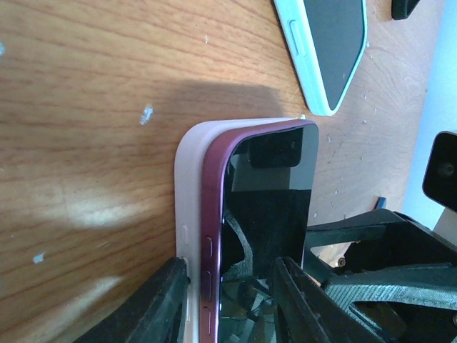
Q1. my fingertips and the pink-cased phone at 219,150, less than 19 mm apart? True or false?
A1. false

